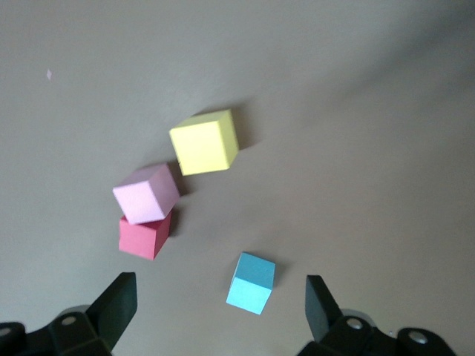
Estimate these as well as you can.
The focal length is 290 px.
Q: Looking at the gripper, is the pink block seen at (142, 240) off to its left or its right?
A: left
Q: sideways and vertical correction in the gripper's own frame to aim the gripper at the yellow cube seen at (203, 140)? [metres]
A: left: 0.032 m and up: 0.094 m
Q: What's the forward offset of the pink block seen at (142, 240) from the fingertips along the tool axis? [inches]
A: about 10.5 in
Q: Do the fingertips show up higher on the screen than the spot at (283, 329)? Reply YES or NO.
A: YES
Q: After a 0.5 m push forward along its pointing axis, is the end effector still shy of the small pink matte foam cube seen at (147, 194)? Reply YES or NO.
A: NO
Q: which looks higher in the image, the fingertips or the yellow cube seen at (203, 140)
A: the yellow cube seen at (203, 140)
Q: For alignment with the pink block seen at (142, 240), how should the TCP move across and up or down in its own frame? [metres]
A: left: 0.137 m and down: 0.051 m
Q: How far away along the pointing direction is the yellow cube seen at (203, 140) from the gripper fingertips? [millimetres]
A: about 183 mm
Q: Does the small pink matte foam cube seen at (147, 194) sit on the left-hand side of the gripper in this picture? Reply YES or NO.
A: YES
